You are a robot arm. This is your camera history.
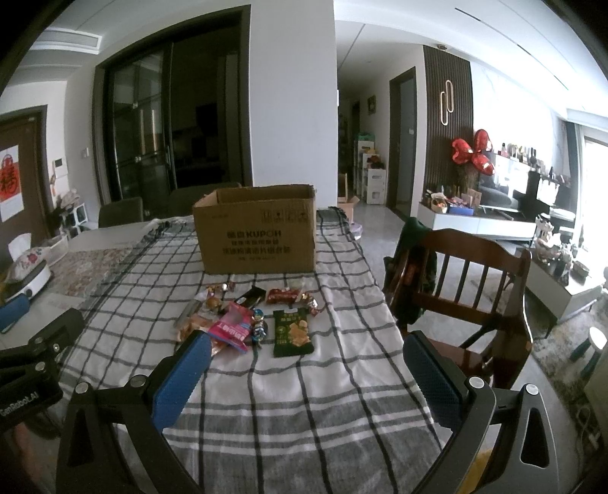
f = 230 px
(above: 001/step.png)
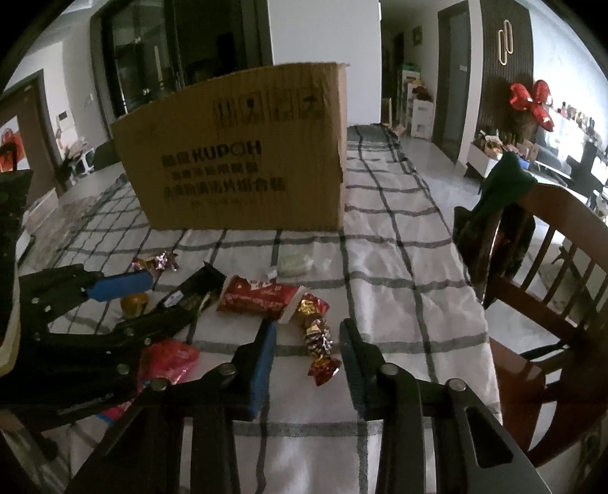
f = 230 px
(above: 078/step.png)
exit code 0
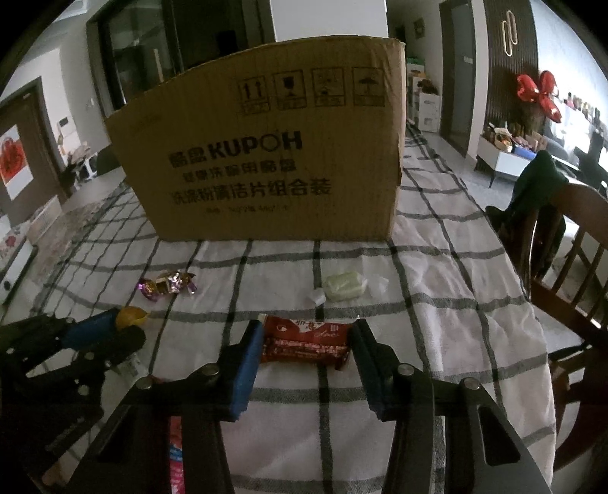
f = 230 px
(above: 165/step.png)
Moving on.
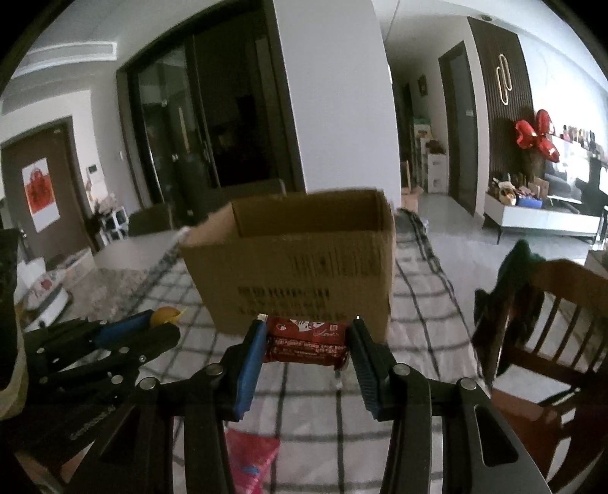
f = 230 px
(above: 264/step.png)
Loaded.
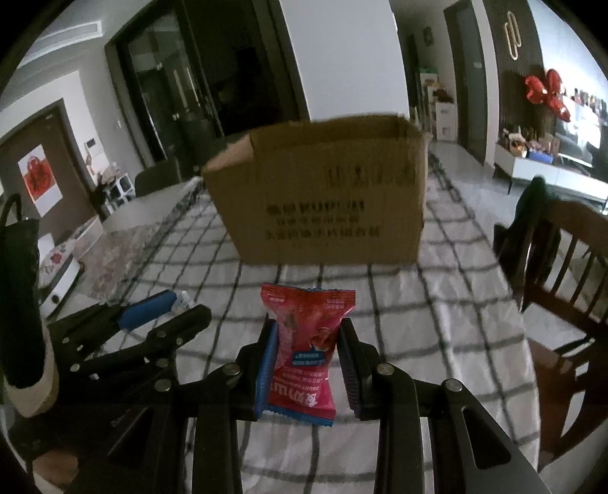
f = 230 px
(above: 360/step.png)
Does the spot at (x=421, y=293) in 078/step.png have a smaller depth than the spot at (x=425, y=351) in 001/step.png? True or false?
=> false
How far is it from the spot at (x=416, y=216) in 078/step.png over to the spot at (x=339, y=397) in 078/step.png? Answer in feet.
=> 0.6ft
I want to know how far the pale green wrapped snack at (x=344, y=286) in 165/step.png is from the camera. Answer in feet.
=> 0.5ft
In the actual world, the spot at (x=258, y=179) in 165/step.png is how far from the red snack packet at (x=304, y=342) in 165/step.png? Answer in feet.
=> 0.4ft
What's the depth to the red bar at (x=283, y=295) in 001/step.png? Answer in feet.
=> 1.2ft
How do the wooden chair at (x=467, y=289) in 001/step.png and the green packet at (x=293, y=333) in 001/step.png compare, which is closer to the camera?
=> the green packet
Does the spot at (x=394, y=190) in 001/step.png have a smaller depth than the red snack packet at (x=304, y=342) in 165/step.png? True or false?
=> false
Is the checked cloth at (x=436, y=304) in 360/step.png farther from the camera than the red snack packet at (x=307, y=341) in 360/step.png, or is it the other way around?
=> the checked cloth
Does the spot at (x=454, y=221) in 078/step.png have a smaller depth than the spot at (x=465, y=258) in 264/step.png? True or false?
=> true
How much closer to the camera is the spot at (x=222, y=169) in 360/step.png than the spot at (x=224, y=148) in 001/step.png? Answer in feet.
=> 4.6ft
